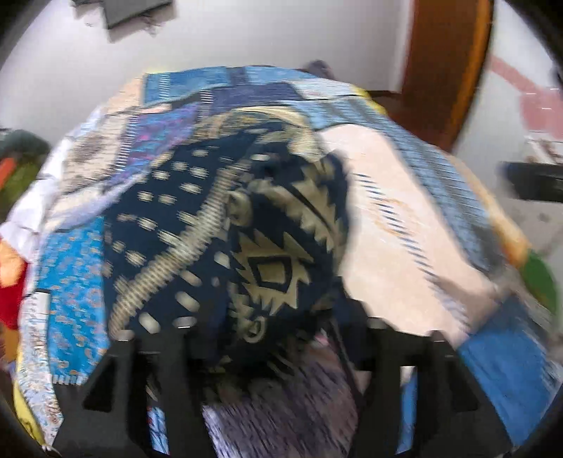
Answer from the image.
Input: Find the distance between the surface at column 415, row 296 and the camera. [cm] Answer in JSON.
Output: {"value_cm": 15.7}
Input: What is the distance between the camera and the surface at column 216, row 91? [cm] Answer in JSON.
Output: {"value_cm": 47.0}
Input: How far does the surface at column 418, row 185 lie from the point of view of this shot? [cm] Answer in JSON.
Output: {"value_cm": 23.5}
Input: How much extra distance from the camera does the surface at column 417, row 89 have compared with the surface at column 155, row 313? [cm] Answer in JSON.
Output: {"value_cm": 130.4}
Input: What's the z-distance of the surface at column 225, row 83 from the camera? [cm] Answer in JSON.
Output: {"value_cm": 48.7}
